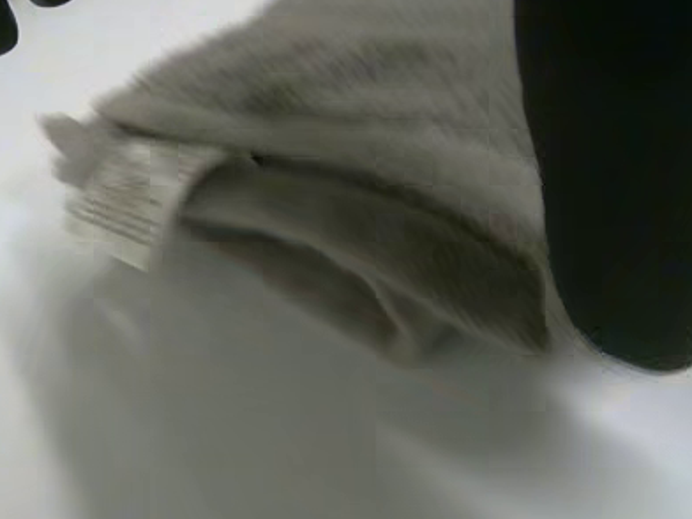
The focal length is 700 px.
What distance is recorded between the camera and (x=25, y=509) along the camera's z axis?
0.681 feet

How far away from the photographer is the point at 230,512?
0.604ft

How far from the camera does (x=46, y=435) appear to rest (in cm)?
22.8

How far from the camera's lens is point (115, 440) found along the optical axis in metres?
0.213

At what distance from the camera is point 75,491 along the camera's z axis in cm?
20.4

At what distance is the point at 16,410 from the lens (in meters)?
0.244
